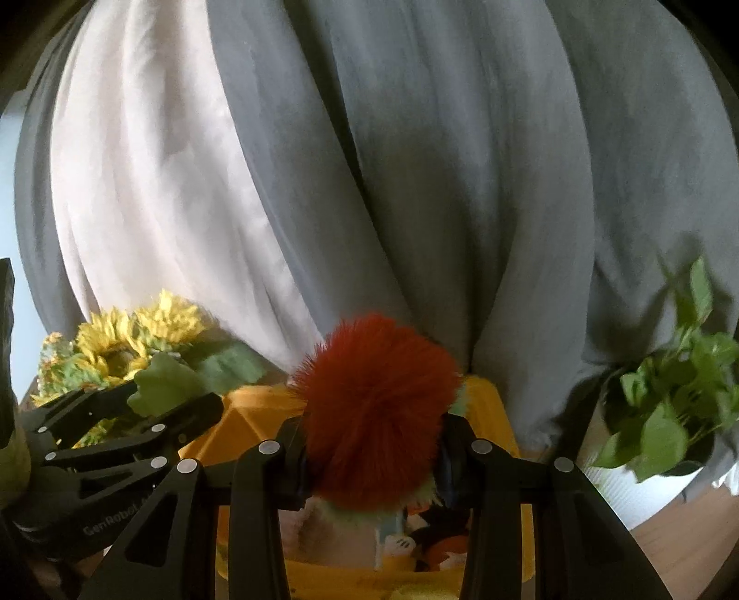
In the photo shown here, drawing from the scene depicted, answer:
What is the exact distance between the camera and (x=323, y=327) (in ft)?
1.21

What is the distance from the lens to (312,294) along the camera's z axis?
1.137 ft

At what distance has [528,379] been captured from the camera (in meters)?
0.24

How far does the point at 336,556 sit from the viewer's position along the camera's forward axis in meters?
0.21

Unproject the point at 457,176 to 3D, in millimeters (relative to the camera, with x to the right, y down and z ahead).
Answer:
(70, -119, 211)

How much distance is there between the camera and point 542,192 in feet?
0.49

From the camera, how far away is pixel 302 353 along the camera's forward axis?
34.5 cm

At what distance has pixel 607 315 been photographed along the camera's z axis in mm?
242

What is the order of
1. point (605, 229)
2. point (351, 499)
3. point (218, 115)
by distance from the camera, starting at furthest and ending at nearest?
point (218, 115)
point (605, 229)
point (351, 499)

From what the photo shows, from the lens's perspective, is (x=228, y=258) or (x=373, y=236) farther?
(x=228, y=258)

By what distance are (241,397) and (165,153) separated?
0.931 feet

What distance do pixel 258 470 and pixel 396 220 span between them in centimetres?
20.1

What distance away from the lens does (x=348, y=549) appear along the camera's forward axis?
0.21 meters

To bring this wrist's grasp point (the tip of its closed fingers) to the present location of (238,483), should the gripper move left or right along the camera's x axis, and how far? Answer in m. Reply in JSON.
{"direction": "left", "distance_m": 0.036}

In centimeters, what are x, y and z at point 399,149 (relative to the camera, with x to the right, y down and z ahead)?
(1.9, -12.8, 18.9)

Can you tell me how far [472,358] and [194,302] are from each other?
324 millimetres

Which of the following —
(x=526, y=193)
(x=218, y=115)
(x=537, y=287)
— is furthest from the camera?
(x=218, y=115)

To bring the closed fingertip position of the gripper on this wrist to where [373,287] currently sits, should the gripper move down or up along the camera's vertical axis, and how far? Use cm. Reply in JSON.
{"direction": "up", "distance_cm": 6.2}

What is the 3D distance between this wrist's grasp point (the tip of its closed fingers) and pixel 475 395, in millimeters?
149

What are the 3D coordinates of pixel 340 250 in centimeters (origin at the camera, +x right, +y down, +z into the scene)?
(-2.7, -5.5, 22.7)

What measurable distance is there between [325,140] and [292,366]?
0.821ft

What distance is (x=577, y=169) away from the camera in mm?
138

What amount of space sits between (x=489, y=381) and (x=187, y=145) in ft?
1.34

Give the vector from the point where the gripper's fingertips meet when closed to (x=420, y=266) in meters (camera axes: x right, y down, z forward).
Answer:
(0.038, -0.081, 0.110)

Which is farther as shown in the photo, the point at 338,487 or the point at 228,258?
the point at 228,258

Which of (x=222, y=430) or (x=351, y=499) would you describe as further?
(x=222, y=430)

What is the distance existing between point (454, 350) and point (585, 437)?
0.543 feet
